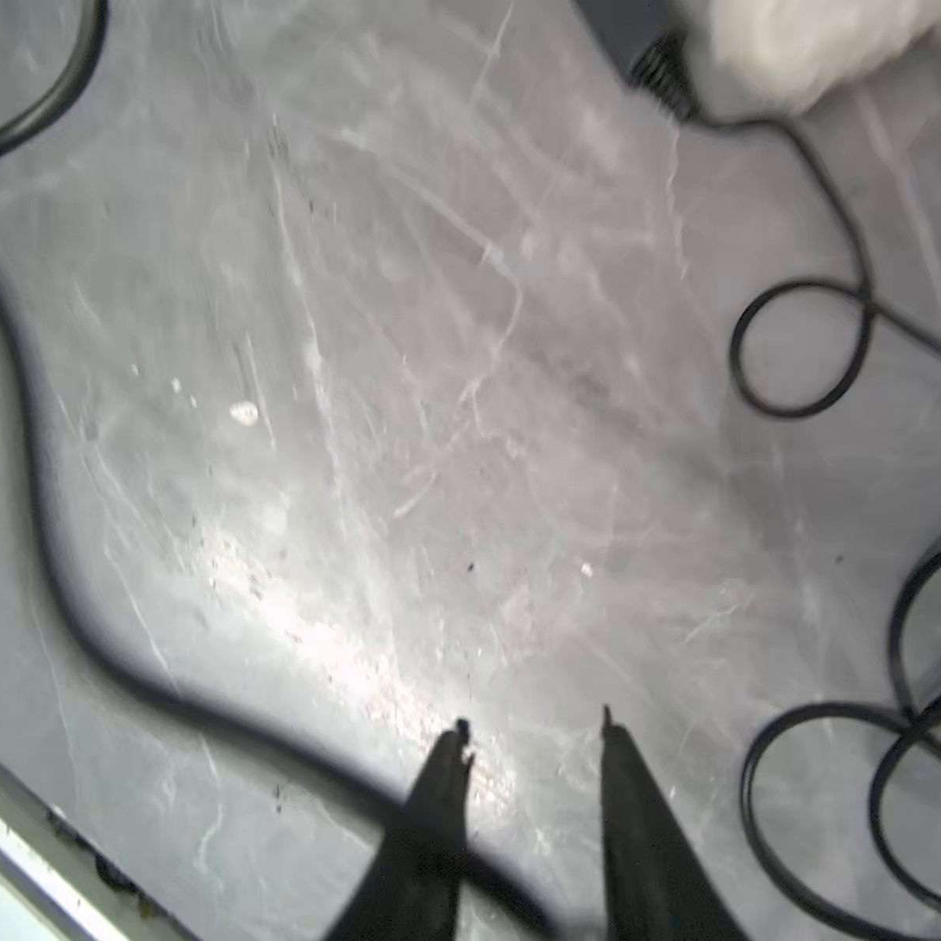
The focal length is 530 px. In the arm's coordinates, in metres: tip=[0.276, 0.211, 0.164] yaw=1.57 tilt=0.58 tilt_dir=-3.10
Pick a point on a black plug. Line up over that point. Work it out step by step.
Black plug: pixel (641, 34)
Spot straight below the gripper: (526, 617)
Offset right in the picture ≈ 0.048 m
Offset up in the picture ≈ 0.238 m
Picture right, in the arm's axes = (cos(yaw), sin(yaw)) = (cos(1.57), sin(1.57)) = (0.001, 1.000)
Picture up, in the arm's axes = (-sin(yaw), cos(yaw)) = (-1.000, 0.001)
Move = offset right × picture right + offset up × picture up = 0.048 × (0.001, 1.000) + 0.238 × (-1.000, 0.001) = (-0.238, 0.048) m
Goal = tip + move = (0.276, 0.211) + (-0.238, 0.048) = (0.038, 0.259) m
Length of the move = √((-0.238)² + 0.048²) = 0.243 m
Lined up to begin with (within 0.02 m)? 0.243 ≥ 0.02, so no
